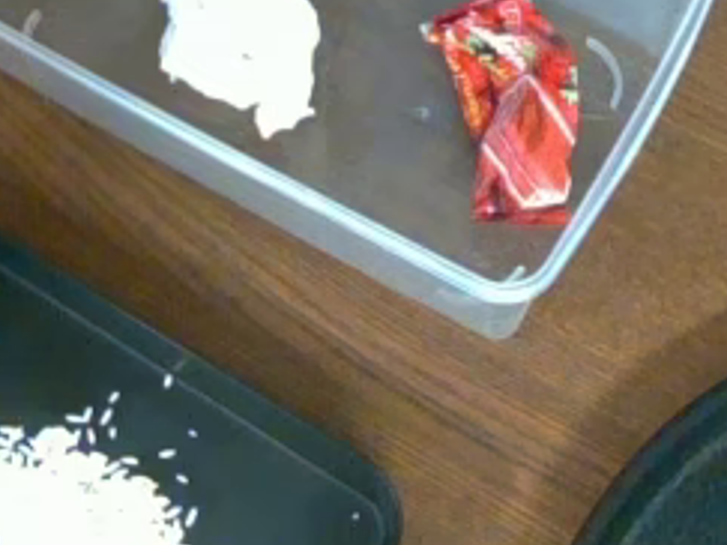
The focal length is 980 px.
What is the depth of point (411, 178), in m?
0.434
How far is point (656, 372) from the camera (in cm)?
40.2
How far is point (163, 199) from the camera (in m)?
0.435
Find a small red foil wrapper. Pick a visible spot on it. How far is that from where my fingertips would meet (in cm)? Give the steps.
Where the fingertips would meet: at (464, 511), depth: about 9.5 cm
Small red foil wrapper: at (507, 49), depth: about 42.8 cm
Ahead = object depth - fingertip depth = 42.8 - 9.5 = 33.3 cm
Right of the fingertips: about 1.5 cm
Down from the fingertips: about -8.5 cm
Total distance = sqrt(ahead^2 + right^2 + down^2) = sqrt(33.3^2 + 1.5^2 + (-8.5)^2) = 34.4 cm
